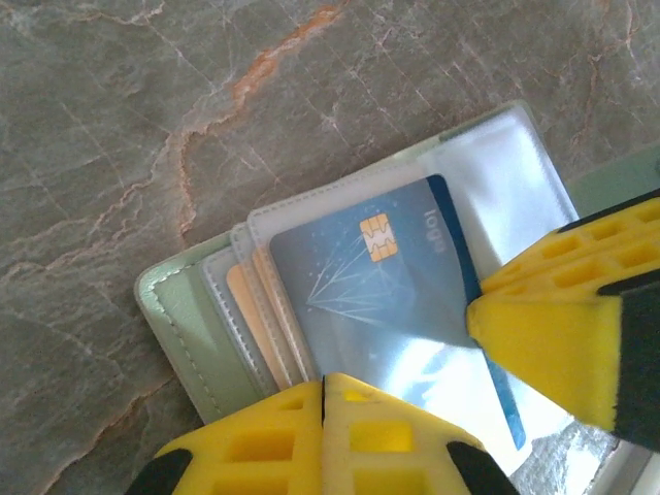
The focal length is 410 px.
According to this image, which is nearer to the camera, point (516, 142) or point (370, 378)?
point (370, 378)

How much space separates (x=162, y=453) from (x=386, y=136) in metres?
0.109

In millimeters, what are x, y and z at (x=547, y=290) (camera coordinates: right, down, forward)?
(55, 10, 99)

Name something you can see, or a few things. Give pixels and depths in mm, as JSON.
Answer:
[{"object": "blue card", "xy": [382, 299], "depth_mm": 103}]

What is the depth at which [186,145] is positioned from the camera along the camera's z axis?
10.2 cm

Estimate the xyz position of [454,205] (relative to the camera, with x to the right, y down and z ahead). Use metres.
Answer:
(0.040, -0.013, 0.126)

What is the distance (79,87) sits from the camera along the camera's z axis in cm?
9.3

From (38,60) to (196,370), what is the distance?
0.078 meters

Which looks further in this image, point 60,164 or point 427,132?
point 427,132

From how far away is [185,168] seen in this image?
0.332 ft

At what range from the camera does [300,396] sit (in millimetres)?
81

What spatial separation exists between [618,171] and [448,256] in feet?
0.483

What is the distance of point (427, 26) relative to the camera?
15.4cm

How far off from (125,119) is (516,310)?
4.20 inches

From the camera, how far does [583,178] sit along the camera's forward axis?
18.4cm

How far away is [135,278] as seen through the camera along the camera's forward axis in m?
0.091

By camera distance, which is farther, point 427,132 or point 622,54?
point 622,54

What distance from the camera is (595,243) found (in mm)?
107
